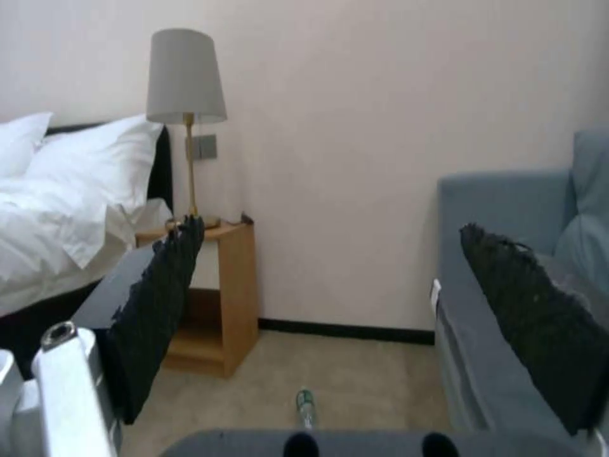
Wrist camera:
depth at the surface at x=531, y=200: 1.06 m
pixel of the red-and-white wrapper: No red-and-white wrapper in view
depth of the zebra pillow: Can't see any zebra pillow
wooden nightstand position in the image: x=234, y=292
bottle (x, y): x=306, y=406
lamp (x, y): x=186, y=82
viewer distance to the surface at x=297, y=387: 1.17 m
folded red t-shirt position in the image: Folded red t-shirt not found
